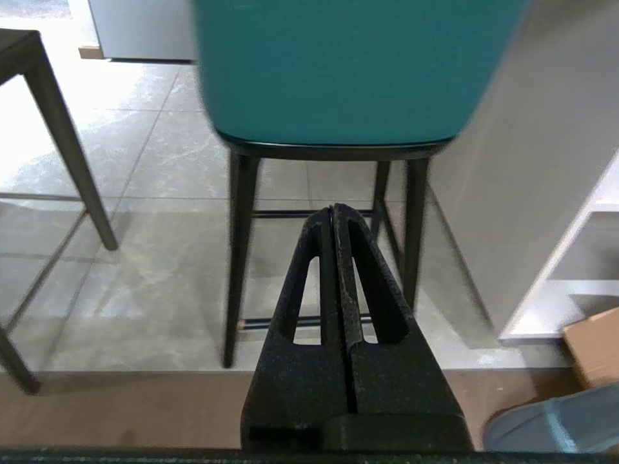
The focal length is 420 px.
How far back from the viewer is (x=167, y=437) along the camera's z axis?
2.638 feet

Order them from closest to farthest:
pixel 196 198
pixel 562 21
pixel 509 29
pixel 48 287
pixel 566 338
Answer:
pixel 509 29 < pixel 562 21 < pixel 566 338 < pixel 48 287 < pixel 196 198

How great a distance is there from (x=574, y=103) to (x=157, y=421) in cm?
94.4

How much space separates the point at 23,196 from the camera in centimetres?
110.3

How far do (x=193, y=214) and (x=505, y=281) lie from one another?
2.902 feet

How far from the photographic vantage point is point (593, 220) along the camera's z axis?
3.842 feet

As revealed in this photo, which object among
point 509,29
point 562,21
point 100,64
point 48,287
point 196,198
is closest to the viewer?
point 509,29

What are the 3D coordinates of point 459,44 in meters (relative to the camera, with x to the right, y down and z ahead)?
(0.165, -0.207, 0.463)

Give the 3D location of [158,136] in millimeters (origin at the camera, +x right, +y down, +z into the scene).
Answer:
(-586, -372, 1613)

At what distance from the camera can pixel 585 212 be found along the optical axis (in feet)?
2.16

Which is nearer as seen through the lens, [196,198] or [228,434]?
[228,434]

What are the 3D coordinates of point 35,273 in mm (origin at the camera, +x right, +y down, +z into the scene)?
(-721, 110, 1077)

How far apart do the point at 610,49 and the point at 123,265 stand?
1123 mm

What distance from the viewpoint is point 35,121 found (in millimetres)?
1631

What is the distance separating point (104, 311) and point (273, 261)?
44.5cm

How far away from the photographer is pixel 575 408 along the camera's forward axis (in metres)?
0.75

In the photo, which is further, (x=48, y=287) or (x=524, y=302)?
(x=48, y=287)

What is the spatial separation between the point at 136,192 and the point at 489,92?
1.07m

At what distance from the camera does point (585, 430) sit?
0.72 m

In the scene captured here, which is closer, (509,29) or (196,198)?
(509,29)

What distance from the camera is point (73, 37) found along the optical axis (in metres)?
2.31

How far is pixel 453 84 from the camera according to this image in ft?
1.66

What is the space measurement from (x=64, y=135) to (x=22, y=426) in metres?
0.59
